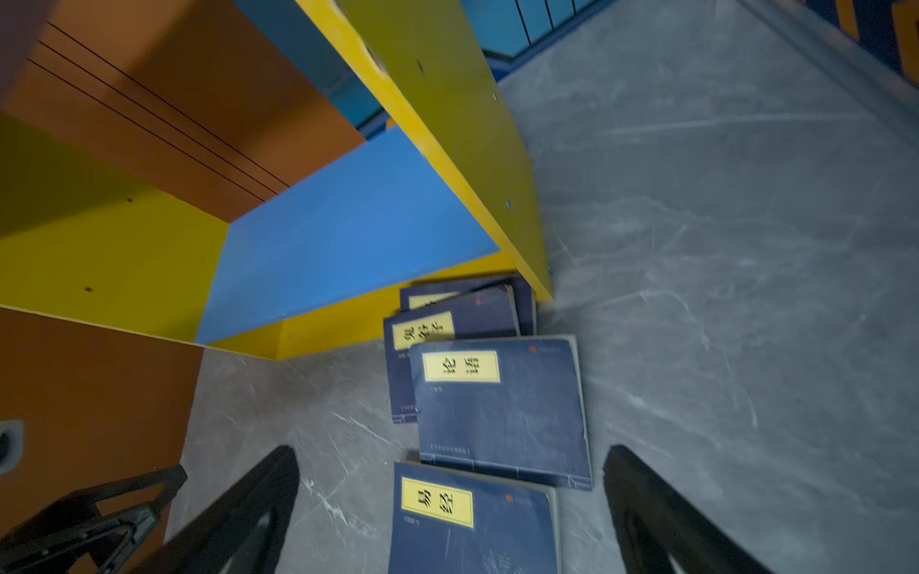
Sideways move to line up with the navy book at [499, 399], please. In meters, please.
0.056 meters to the right, approximately.
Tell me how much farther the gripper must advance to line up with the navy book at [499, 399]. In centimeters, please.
The navy book at [499, 399]: 18.3 centimeters.
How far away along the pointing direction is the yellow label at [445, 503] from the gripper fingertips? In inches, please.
The yellow label at [445, 503]: 5.6 inches.
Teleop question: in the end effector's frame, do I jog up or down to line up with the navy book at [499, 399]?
In the gripper's own frame, the vertical direction toward the navy book at [499, 399] is down.
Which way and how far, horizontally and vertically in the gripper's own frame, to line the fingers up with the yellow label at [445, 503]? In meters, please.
Shift 0.001 meters to the left and 0.264 meters down.
